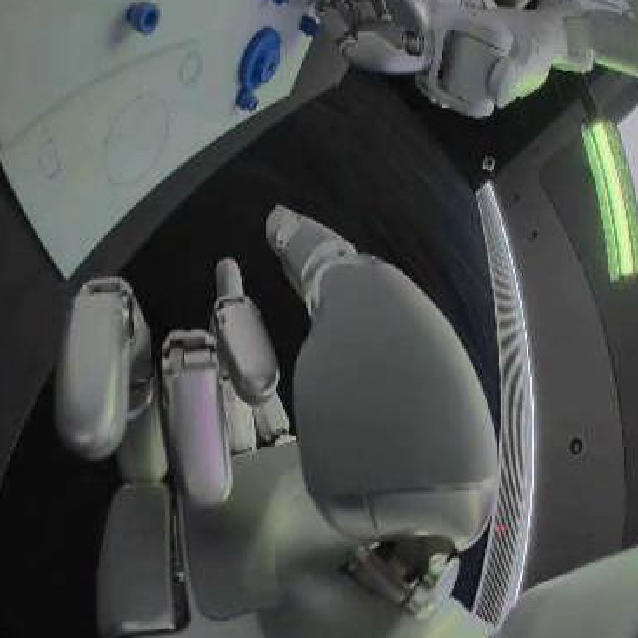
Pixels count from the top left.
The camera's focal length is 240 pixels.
Please report the distance between the lens and the spot at (237, 105). (in millimeters) Write numbers in words. two hundred fourteen millimetres
Depth reading at the spot at (132, 79), in millimeters? Write numbers in words. eighty-three millimetres
Compute the depth of the spot at (108, 160) in camera coordinates. (in millimeters) Write numbers in words. one hundred three millimetres
Not the pixel distance, the real one: how far is the spot at (193, 119) from the spot at (188, 129), in millimeters? Write numbers in words. nine millimetres
Estimate the distance between the camera and the spot at (193, 119). (in millimeters) Write numbers in words. one hundred sixty-six millimetres
